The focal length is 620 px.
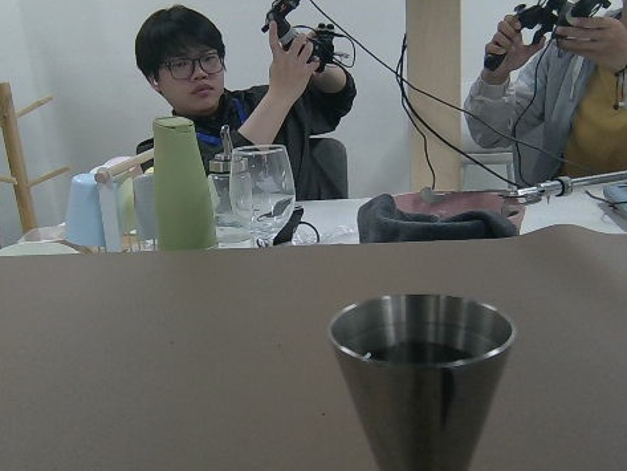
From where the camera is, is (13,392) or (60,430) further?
(13,392)

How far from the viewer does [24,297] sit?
54.1 centimetres

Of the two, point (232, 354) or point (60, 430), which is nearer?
point (60, 430)

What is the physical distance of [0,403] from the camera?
365mm

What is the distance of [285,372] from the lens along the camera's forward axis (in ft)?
1.256

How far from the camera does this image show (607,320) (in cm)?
42.6

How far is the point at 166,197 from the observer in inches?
27.30

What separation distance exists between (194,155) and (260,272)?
0.651ft

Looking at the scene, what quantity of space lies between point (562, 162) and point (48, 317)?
132.3 centimetres

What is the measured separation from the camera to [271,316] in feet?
1.533

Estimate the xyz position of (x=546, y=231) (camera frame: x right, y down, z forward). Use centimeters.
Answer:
(22.7, -0.4, 60.8)

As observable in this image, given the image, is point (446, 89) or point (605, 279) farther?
point (446, 89)

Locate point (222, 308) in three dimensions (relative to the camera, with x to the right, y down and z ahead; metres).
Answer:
(-0.073, 0.058, 0.489)

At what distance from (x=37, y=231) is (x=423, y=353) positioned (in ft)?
2.976

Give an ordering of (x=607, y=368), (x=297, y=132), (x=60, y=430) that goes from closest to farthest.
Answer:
1. (x=60, y=430)
2. (x=607, y=368)
3. (x=297, y=132)

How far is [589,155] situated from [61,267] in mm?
1226

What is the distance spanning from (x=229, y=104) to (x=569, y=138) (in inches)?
32.06

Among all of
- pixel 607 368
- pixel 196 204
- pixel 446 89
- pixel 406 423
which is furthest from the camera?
pixel 446 89

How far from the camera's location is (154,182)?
706 millimetres

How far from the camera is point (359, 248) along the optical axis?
2.032 ft

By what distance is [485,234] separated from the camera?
2.259 feet

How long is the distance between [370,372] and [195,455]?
192 millimetres

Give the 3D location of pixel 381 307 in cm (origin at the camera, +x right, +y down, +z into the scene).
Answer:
(2.0, 2.1, 17.9)
